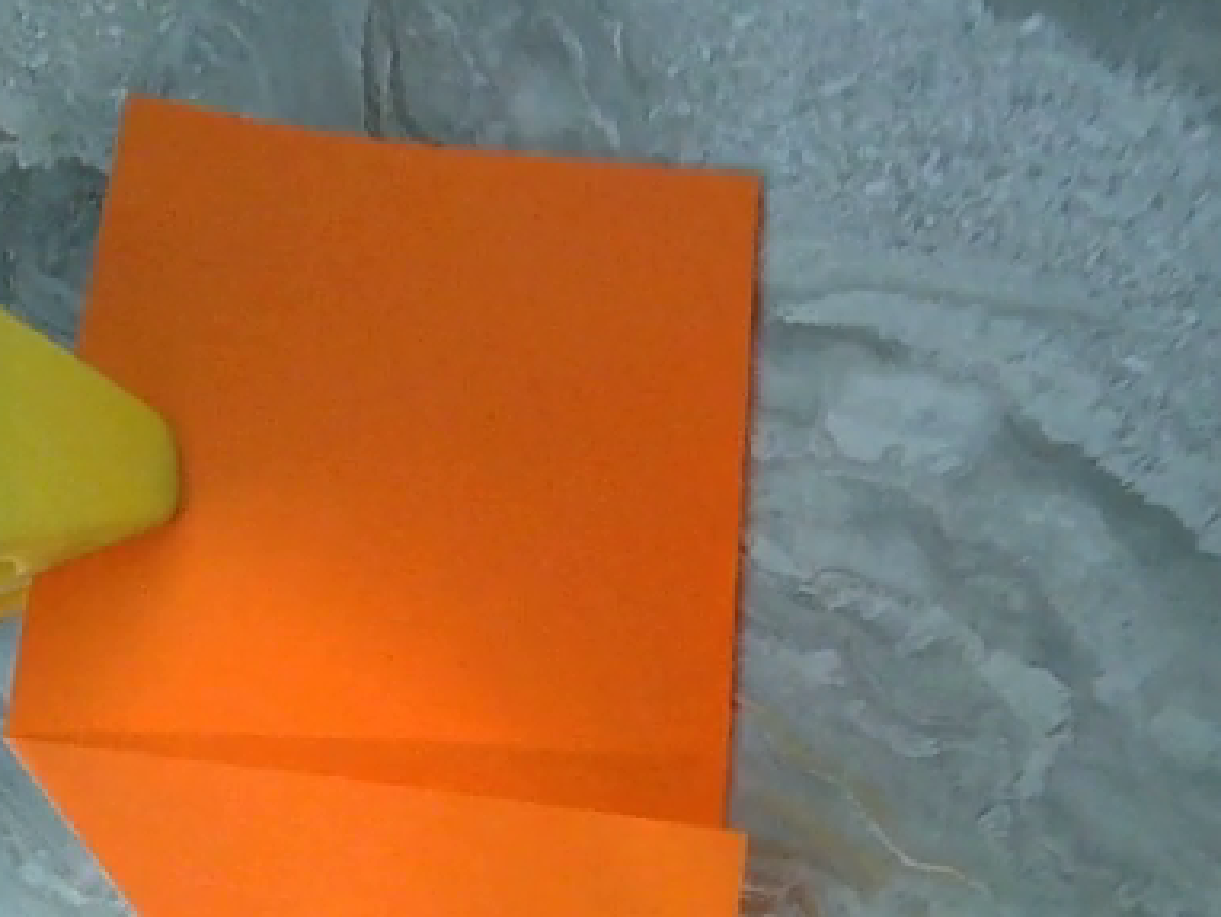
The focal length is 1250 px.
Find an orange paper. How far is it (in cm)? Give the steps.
Location: (378, 726)
Endpoints: (16, 696), (726, 766)
Size in pixels = √((726 − 16)² + (766 − 696)²) = 713 px
Physical size ≈ 9.8 cm
Depth = focal length × physical size ÷ size in pixels = 1250 × 9.8 ÷ 713 = 17.2 cm
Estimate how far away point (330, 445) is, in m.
0.186
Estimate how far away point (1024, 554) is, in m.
0.169
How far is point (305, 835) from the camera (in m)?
0.171
